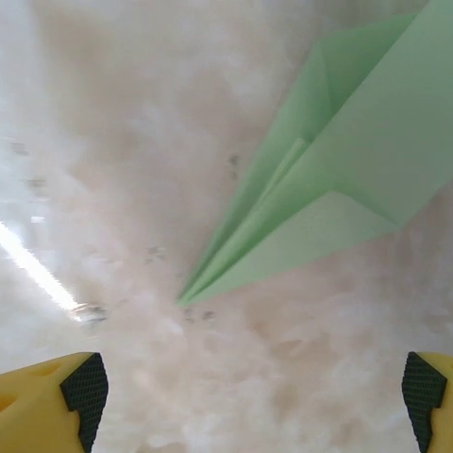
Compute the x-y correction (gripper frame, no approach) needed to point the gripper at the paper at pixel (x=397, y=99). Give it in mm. right: 72 mm, then up: 51 mm
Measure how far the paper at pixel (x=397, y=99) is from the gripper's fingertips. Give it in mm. 154 mm
